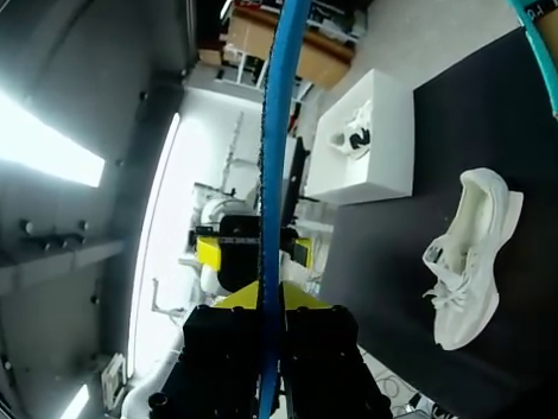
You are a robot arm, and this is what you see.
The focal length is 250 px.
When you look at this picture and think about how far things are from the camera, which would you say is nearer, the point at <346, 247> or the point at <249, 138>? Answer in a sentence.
Between the point at <249, 138> and the point at <346, 247>, the nearer to the camera turns out to be the point at <346, 247>.
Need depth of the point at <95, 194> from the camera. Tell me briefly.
The point at <95, 194> lies at roughly 3.45m from the camera.
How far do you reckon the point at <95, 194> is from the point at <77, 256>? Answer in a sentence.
The straight-line distance between the point at <95, 194> and the point at <77, 256> is 1.31m.
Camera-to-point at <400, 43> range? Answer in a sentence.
From where the picture was taken, the point at <400, 43> is about 1.82m away.
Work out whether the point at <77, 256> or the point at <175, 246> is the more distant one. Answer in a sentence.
Of the point at <77, 256> and the point at <175, 246>, the camera is farther from the point at <175, 246>.
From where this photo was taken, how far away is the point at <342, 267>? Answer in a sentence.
The distance from the camera to the point at <342, 267> is 0.79m.
